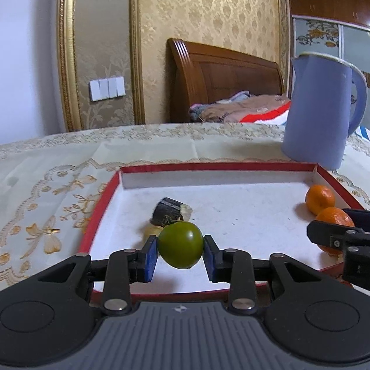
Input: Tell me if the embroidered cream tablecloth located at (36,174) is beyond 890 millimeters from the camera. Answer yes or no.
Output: No.
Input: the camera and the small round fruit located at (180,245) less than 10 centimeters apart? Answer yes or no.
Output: No.
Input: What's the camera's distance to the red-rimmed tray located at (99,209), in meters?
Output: 0.226 meters.
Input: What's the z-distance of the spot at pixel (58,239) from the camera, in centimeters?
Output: 21.7 centimeters.
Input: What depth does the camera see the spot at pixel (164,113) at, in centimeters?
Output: 122.8 centimeters.
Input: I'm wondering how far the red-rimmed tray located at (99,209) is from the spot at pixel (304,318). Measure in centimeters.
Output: 22.0 centimeters.
